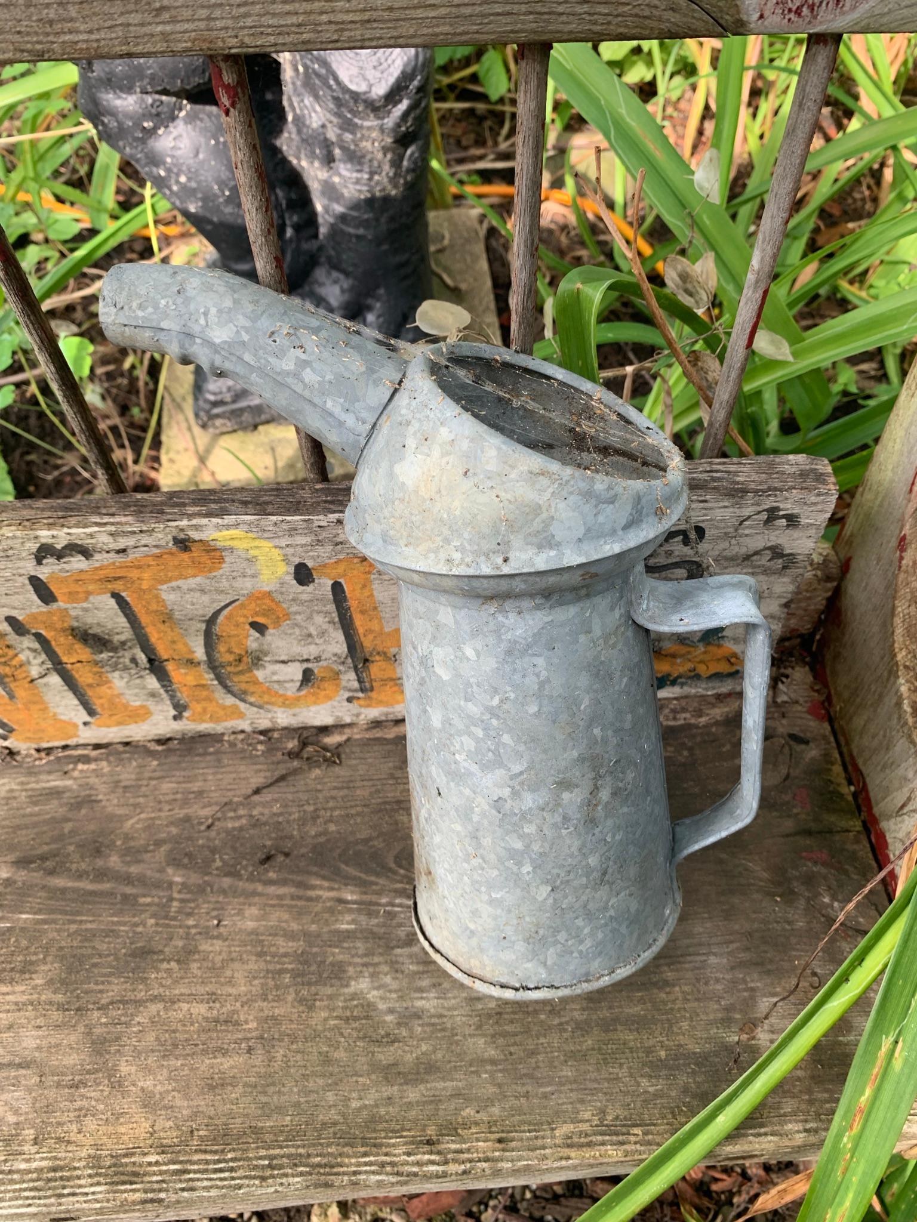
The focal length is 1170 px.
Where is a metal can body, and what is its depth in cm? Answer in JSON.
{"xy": [537, 786], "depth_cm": 46.4}
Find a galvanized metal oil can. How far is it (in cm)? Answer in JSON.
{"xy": [498, 620], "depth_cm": 43.1}
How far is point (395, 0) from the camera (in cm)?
42.1
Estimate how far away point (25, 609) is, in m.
0.589
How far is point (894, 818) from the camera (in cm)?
58.1
